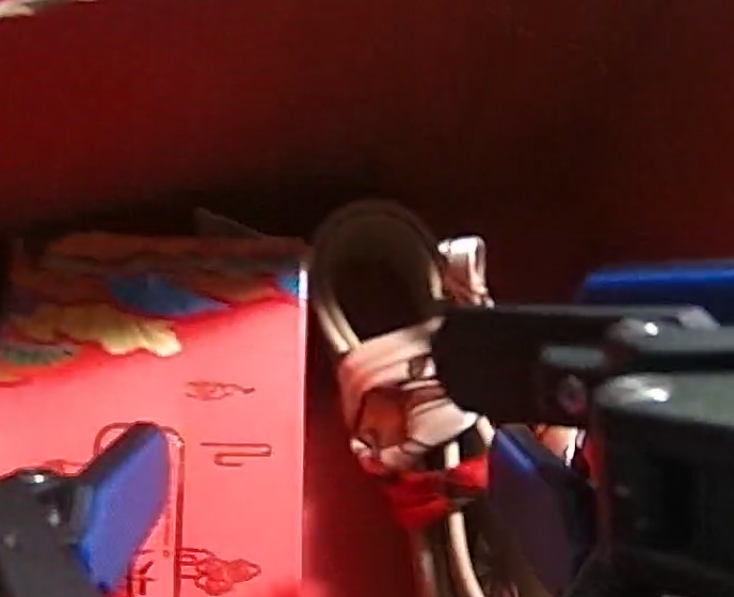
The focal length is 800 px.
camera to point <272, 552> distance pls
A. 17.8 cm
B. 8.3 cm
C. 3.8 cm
A
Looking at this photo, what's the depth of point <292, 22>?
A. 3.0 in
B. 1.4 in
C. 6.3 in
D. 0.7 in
C
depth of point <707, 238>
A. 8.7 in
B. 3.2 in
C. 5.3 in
A
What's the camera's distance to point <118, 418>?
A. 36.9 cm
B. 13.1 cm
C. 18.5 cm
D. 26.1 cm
C
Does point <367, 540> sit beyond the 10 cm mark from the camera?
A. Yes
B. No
A
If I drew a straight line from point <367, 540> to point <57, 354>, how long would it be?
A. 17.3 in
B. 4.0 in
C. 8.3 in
B
